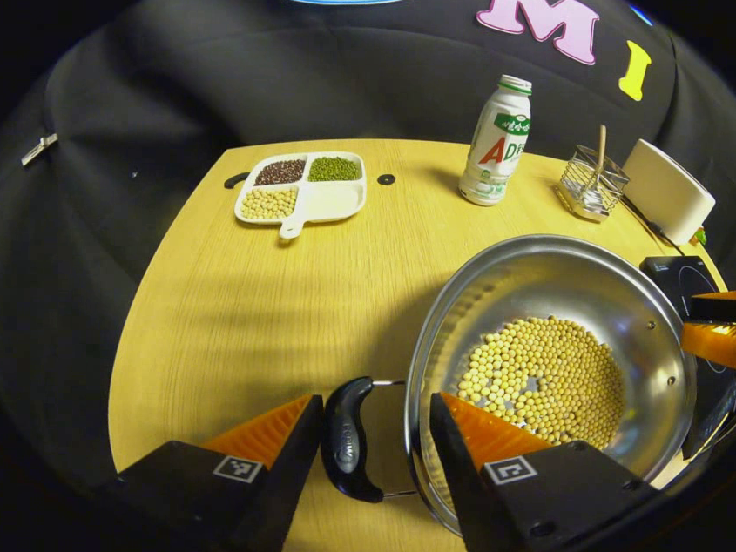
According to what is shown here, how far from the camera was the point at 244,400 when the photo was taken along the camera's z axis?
0.577 ft

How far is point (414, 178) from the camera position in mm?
375

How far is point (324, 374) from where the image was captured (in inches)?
7.64

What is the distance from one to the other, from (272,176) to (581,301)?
1.291 ft

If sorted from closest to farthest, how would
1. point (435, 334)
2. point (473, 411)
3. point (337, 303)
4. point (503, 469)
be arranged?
point (503, 469)
point (473, 411)
point (435, 334)
point (337, 303)

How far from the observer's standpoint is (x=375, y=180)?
1.199 feet

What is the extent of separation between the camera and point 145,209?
0.474 meters

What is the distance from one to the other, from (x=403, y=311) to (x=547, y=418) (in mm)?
164

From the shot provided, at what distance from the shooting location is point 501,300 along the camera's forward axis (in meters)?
0.210

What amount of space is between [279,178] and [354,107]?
26.4cm

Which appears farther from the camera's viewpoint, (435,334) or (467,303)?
(467,303)

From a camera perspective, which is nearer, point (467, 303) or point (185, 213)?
point (467, 303)

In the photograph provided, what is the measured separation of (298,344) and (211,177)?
347mm

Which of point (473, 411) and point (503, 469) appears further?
point (473, 411)

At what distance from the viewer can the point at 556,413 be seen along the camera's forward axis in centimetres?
16.1

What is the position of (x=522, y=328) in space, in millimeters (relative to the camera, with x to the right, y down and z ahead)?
(134, 53, 214)

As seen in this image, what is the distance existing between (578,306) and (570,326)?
0.080ft

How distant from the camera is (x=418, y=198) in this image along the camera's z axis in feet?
1.119

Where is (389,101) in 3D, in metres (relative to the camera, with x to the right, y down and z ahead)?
(0.039, -0.384, 0.441)

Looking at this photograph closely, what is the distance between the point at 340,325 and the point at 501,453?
167 mm

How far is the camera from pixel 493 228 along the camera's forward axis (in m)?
0.309

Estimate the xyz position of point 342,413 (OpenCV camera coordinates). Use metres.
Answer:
(-0.013, 0.075, 0.119)

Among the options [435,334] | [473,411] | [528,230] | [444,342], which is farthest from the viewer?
[528,230]
